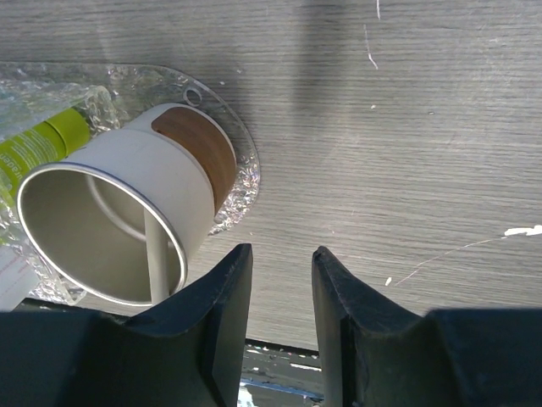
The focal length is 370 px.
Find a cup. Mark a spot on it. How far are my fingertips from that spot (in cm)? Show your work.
Where the fingertips would meet: at (279, 252), depth ≈ 14.9 cm
Cup: at (118, 205), depth ≈ 20.3 cm
Forward = object depth − fingertip depth = 20.3 − 14.9 = 5.4 cm
Right of the fingertips ≈ -9.1 cm
Down from the fingertips ≈ -1.9 cm
Total distance = √(forward² + right² + down²) = √(5.4² + (-9.1)² + (-1.9)²) = 10.8 cm
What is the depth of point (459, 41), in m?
0.159
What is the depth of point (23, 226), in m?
0.159
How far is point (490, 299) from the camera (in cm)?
23.9
